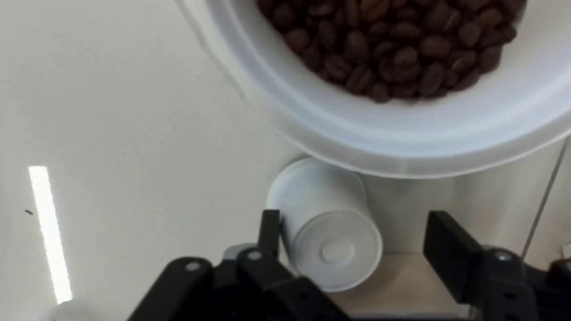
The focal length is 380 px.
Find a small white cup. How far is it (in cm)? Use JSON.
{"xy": [332, 237], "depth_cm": 14.6}
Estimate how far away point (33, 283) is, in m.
0.208
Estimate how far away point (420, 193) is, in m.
0.190
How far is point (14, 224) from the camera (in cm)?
19.3
